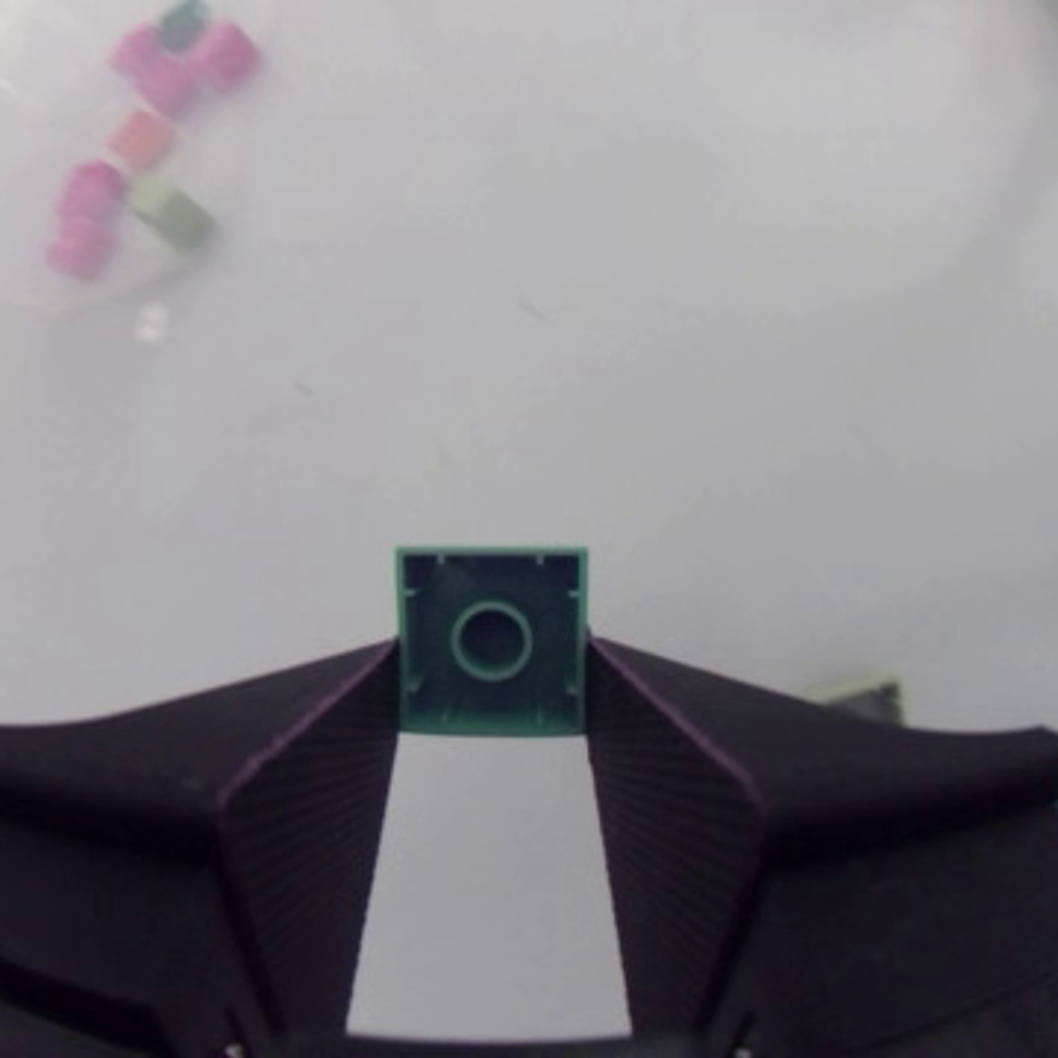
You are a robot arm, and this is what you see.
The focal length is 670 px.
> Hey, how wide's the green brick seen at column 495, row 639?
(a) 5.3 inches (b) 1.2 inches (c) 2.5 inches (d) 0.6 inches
b
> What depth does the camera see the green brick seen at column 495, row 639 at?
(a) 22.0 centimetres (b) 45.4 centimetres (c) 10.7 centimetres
c
